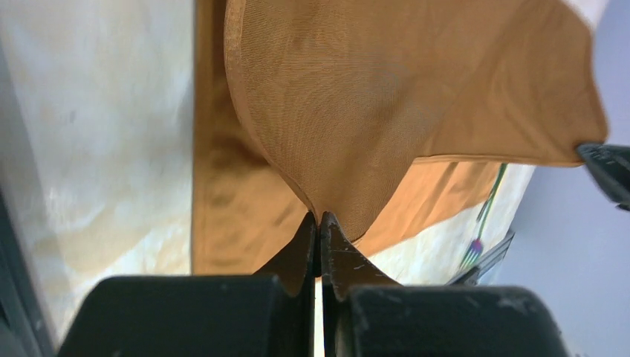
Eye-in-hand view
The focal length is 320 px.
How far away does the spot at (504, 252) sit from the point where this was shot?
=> 80.6 centimeters from the camera.
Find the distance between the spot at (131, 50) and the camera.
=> Its depth is about 12.2 centimeters.
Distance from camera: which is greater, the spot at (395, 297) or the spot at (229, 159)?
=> Looks like the spot at (229, 159).
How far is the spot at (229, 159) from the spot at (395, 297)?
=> approx 15.1 centimeters
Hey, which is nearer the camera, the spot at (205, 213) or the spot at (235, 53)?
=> The closer one is the spot at (235, 53).
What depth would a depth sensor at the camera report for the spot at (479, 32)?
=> Roughly 28.0 centimeters.
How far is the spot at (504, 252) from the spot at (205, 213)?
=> Just about 84.1 centimeters.
